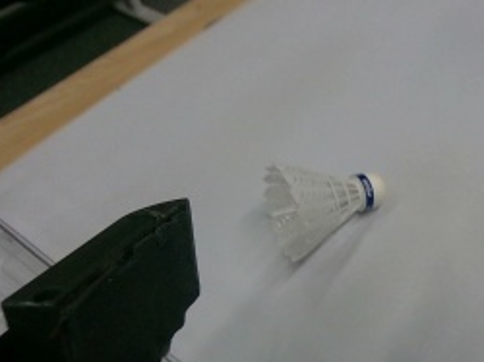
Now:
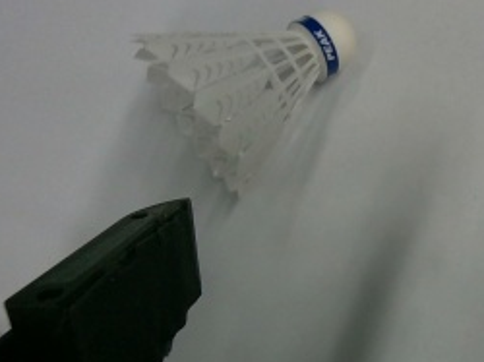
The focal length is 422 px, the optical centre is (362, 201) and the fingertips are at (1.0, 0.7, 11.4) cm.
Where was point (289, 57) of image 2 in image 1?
[348, 195]
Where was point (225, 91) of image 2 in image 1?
[307, 190]
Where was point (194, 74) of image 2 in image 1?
[293, 178]
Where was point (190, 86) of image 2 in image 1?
[290, 182]
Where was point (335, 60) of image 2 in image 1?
[372, 198]
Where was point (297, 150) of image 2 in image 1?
[340, 249]
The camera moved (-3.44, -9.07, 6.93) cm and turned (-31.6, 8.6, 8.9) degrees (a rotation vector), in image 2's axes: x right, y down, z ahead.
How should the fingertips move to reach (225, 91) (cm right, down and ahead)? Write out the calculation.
Match in image 1: (307, 190)
Lens distortion: small
Without the rotation = (307, 190) rotated by (31.6, -8.6, -8.9) degrees = (200, -61)
Parallax in y = -61 - 91 = -152 px
Pixels from centre = -61 - 201 = -262 px
Depth = (focal length * move down - pixels from centre * move ahead) / parallax = (422 * (-9.07) - (-262) * 6.93) / (-152) = (-3827.54 - (-1815.66)) / (-152) = -2011.88 / (-152) = 13.2 cm
Right of the camera = (x - centre x) * depth / focal length = (225 - 362) * 13.2 / 422 = -4.3 cm
Down from the camera = (y - centre y) * depth / focal length = (91 - 201) * 13.2 / 422 = -3.4 cm
Offset = (right, down, depth) - fingertips = (-4.3, -3.4, 13.2) - (1.0, 0.7, 11.4) = (-5.3, -4.1, 1.8) cm
Would the fingertips close on that exact spot? no
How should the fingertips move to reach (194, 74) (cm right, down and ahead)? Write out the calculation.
Match in image 1: (293, 178)
Lens distortion: small
Without the rotation = (293, 178) rotated by (31.6, -8.6, -8.9) degrees = (177, -77)
Parallax in y = -77 - 74 = -151 px
Pixels from centre = -77 - 201 = -278 px
Depth = (focal length * move down - pixels from centre * move ahead) / parallax = (422 * (-9.07) - (-278) * 6.93) / (-151) = (-3827.54 - (-1926.54)) / (-151) = -1901 / (-151) = 12.6 cm
Right of the camera = (x - centre x) * depth / focal length = (194 - 362) * 12.6 / 422 = -5.0 cm
Down from the camera = (y - centre y) * depth / focal length = (74 - 201) * 12.6 / 422 = -3.8 cm
Offset = (right, down, depth) - fingertips = (-5.0, -3.8, 12.6) - (1.0, 0.7, 11.4) = (-6.0, -4.5, 1.2) cm
Would the fingertips close on that exact spot? no
